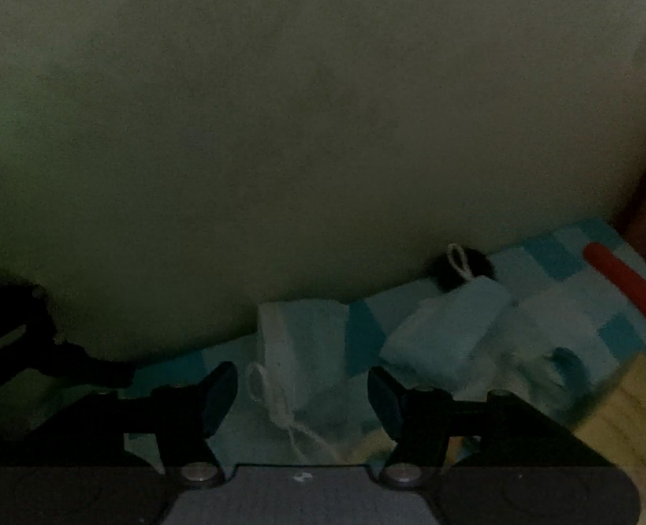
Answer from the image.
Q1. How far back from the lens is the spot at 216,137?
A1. 12.9 centimeters

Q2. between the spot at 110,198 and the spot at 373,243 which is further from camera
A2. The spot at 373,243

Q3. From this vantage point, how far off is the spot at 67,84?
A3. 8.6 centimeters

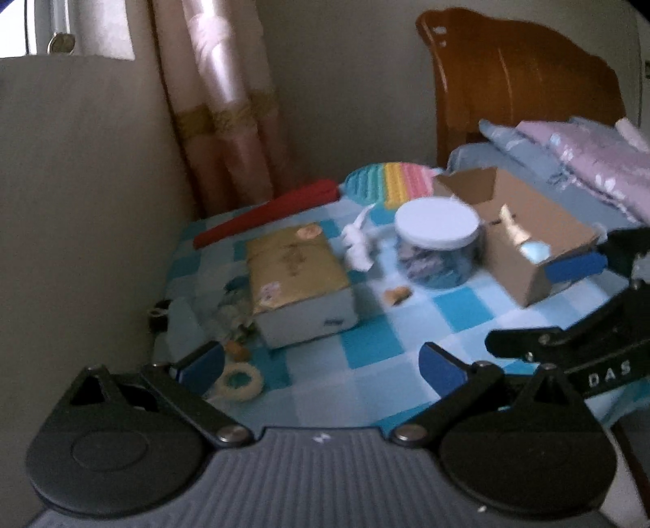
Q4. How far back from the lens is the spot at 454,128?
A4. 101.9 centimeters

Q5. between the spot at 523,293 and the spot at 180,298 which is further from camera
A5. The spot at 180,298

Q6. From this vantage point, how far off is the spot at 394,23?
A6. 88.3 centimeters

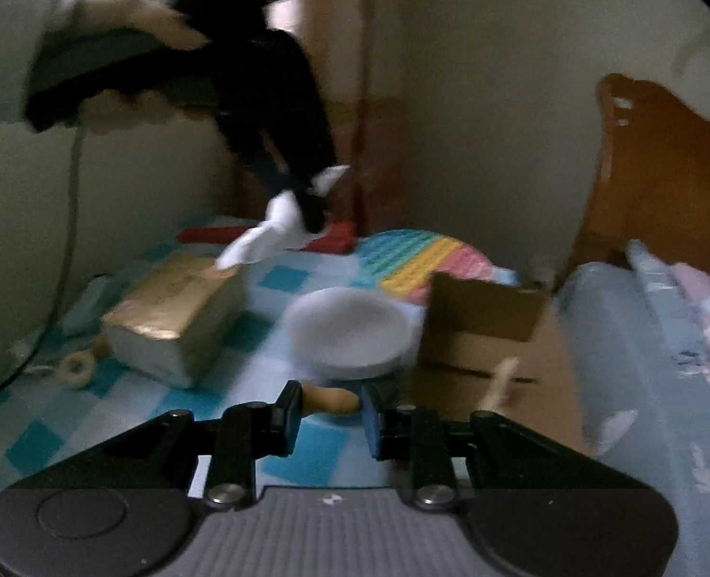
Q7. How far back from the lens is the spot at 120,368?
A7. 28.2 centimeters

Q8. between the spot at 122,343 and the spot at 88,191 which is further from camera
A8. The spot at 88,191

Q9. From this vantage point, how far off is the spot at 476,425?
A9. 9.3 centimeters

